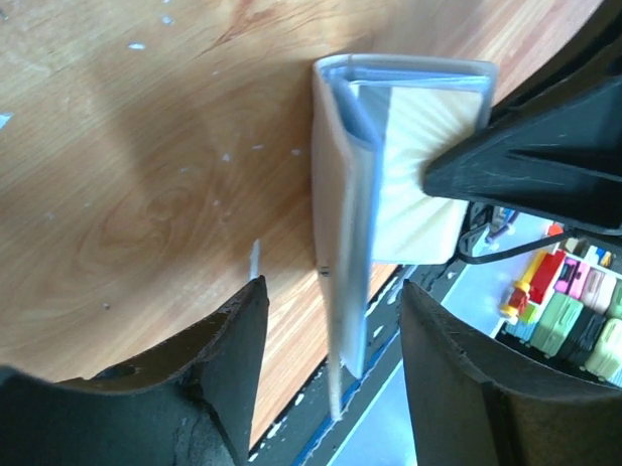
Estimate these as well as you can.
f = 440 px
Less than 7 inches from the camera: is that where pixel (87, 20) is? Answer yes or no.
Yes

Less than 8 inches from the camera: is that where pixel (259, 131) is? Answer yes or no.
Yes

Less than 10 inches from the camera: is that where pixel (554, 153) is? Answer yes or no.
Yes

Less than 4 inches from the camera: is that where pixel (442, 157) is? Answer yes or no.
No

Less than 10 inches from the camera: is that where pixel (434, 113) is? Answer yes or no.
Yes

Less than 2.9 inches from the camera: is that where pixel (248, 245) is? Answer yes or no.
No

